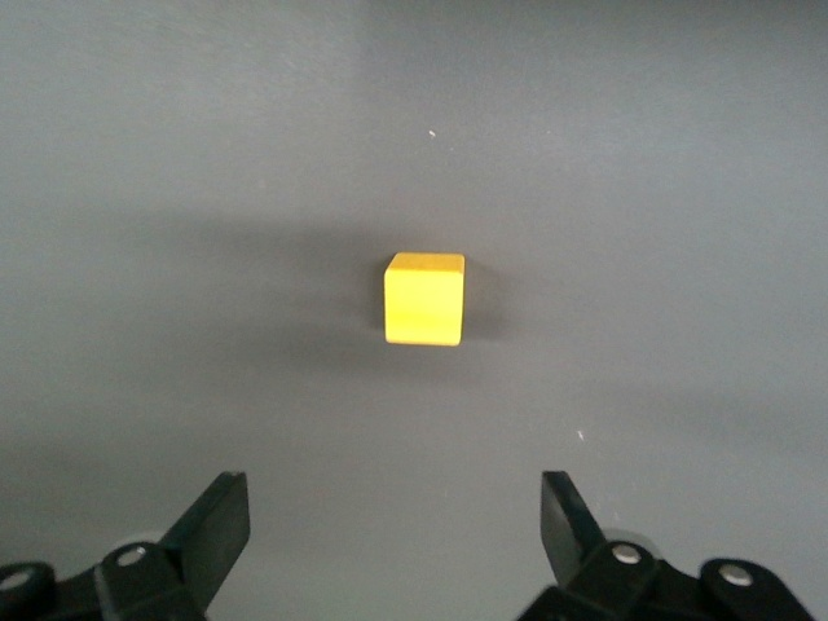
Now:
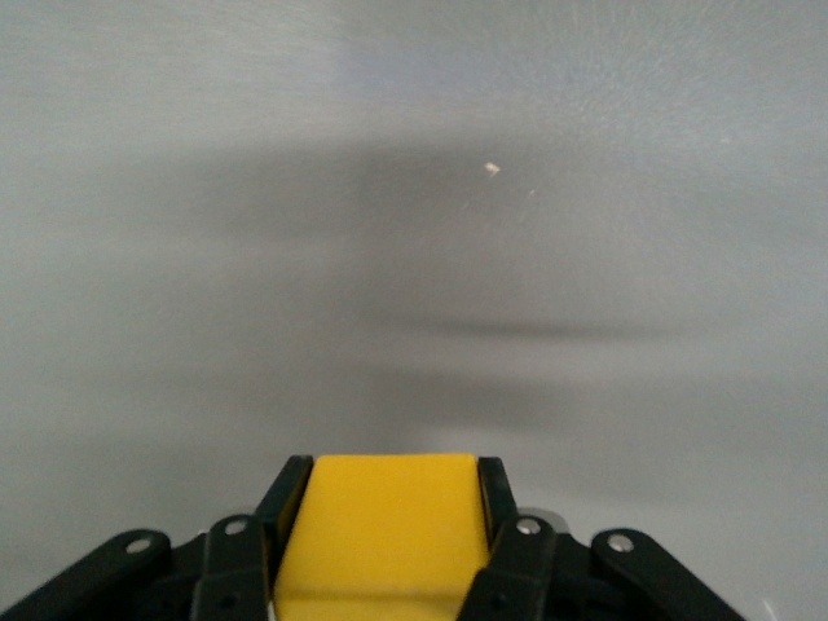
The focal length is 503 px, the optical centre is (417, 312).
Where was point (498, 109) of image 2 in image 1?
[433, 100]
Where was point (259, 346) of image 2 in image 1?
[276, 230]
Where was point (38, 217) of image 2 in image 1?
[147, 133]
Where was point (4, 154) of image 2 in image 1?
[137, 91]
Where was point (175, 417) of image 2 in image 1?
[209, 279]
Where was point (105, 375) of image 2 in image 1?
[166, 246]
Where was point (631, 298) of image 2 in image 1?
[499, 215]
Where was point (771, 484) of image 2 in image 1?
[576, 342]
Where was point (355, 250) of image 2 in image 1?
[345, 173]
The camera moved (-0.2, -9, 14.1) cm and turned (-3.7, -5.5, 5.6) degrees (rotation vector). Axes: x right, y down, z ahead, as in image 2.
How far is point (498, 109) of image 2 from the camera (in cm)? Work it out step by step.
In image 1: (433, 100)
Lens distortion: small
With the camera's turn undone = (433, 100) rotated by (3.7, 5.5, -5.6) degrees = (460, 56)
Shift in y = 56 - 109 = -53 px
Pixels from centre = 56 - 312 = -256 px
Depth = (focal length × move down - pixels from centre × move ahead) / shift = (503 × (-9) - (-256) × 14.1) / (-53) = (-4527 - (-3609.6)) / (-53) = -917.4 / (-53) = 17.3 cm
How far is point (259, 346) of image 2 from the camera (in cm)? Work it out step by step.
In image 1: (276, 230)
Lens distortion: small
With the camera's turn undone = (276, 230) rotated by (3.7, 5.5, -5.6) degrees = (317, 210)
Shift in y = 210 - 346 = -136 px
Pixels from centre = 210 - 312 = -102 px
Depth = (focal length × move down - pixels from centre × move ahead) / shift = (503 × (-9) - (-102) × 14.1) / (-136) = (-4527 - (-1438.2)) / (-136) = -3088.8 / (-136) = 22.7 cm
